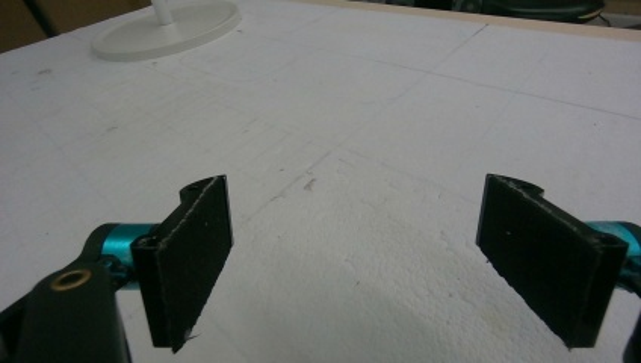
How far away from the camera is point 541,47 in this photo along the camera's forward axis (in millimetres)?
290

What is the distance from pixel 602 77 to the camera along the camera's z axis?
24.2cm

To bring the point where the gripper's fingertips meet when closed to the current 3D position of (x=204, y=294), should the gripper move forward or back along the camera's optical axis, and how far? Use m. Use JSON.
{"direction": "back", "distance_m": 0.030}

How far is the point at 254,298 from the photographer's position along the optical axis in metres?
0.15

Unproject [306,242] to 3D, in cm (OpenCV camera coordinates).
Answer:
(-0.7, 3.1, 16.6)

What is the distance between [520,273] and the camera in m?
0.08

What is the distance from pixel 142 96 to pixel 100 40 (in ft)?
0.73

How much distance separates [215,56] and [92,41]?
221 millimetres

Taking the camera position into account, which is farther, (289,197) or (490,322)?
(289,197)

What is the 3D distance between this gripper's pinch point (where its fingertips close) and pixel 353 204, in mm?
70

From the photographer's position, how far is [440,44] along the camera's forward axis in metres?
0.32

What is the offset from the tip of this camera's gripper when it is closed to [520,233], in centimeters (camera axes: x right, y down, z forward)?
(4.2, 0.7, -2.9)

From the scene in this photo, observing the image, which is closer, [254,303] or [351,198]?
[254,303]

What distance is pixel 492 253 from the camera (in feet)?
0.31

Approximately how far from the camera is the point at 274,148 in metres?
0.23

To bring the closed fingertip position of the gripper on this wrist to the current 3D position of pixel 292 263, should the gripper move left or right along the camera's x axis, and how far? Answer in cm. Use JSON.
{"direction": "left", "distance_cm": 2.2}

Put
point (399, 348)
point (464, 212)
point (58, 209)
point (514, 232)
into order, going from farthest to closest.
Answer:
1. point (58, 209)
2. point (464, 212)
3. point (399, 348)
4. point (514, 232)

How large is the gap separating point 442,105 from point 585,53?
0.14 metres

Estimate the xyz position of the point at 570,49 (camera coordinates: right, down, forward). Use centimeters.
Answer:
(21.6, -11.4, 28.1)

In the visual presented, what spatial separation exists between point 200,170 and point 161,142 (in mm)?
59

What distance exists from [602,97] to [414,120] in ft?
0.42

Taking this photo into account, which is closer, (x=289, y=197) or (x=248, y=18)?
(x=289, y=197)

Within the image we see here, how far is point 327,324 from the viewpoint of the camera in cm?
13.4

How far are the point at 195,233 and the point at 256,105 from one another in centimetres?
21.7

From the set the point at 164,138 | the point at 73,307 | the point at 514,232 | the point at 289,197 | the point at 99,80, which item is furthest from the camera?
the point at 99,80

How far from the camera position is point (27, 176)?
24.7cm

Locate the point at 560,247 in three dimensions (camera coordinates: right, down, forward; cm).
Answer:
(5.2, 1.4, 7.0)
